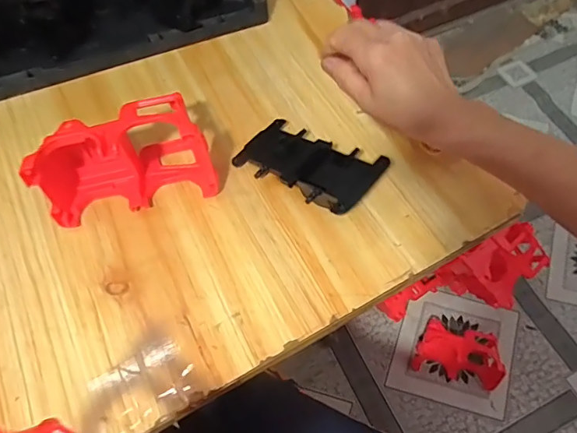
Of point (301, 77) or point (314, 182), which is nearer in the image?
point (314, 182)

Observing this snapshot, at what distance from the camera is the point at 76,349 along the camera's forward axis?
1.216ft

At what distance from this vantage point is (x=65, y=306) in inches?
15.31

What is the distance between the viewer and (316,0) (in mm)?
584

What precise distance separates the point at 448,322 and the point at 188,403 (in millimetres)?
702

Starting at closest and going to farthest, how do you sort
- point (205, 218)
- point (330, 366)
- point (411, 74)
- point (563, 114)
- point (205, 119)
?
1. point (411, 74)
2. point (205, 218)
3. point (205, 119)
4. point (330, 366)
5. point (563, 114)

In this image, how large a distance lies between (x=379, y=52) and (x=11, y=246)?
37.8 centimetres

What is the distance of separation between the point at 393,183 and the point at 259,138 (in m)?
0.15

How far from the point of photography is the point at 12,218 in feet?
1.44

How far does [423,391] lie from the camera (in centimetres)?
84.8

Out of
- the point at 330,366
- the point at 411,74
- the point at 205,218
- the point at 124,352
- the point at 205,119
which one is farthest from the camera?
the point at 330,366

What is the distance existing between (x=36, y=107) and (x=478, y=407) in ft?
2.85

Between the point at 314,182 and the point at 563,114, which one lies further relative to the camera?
the point at 563,114

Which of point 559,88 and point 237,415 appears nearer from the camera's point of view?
point 237,415

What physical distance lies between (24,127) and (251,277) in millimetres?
320

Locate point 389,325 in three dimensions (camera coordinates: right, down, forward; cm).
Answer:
(21.0, 22.5, 91.4)

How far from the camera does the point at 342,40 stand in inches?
13.86

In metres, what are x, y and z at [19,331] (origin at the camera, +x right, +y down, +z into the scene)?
(-0.231, 0.099, 0.379)

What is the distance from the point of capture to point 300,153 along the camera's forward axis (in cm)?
41.8

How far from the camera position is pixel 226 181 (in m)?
0.45

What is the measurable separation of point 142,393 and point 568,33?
150.4 centimetres

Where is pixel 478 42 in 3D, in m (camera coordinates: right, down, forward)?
(0.536, -0.491, 1.242)

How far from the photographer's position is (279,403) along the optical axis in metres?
0.46
